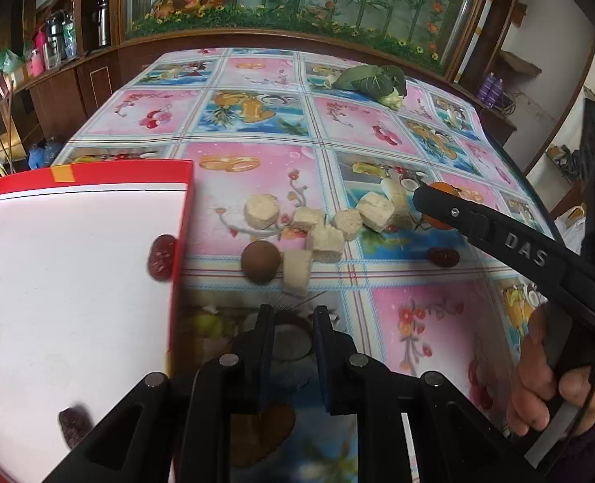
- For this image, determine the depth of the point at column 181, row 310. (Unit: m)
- ~0.130 m
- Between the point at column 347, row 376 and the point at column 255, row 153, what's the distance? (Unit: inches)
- ~8.0 in
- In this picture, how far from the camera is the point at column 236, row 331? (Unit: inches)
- ~5.1 in
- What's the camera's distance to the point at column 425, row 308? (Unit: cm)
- ~16.0 cm
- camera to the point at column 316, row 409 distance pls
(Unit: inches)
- ~4.4 in
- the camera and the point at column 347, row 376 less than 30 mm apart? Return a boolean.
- false
